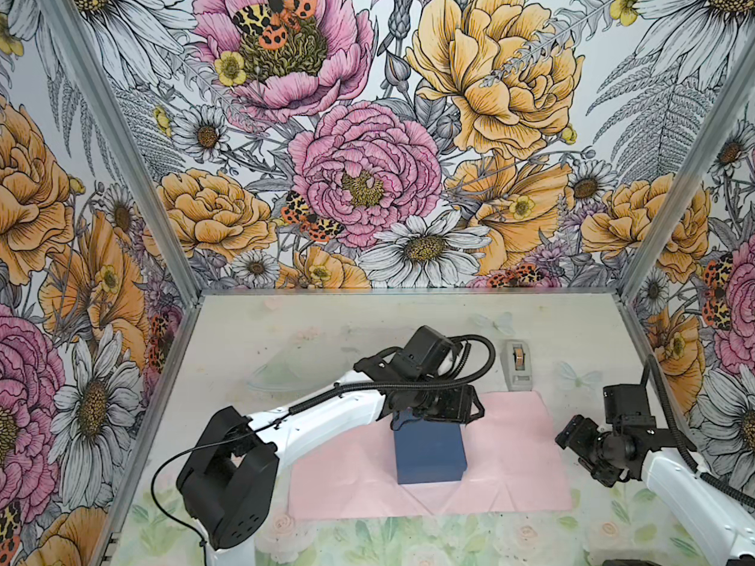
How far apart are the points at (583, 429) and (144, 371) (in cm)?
94.4
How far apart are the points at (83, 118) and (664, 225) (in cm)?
126.6
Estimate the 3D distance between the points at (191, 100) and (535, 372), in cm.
93.9
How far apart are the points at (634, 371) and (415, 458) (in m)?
0.599
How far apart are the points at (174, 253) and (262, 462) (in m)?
0.881
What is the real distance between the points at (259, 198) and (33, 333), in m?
0.533
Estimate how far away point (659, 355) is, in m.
1.154
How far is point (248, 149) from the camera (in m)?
0.982
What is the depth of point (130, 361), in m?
0.994
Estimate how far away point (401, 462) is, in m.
0.860
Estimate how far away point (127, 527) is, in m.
0.851
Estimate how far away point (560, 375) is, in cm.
107.8
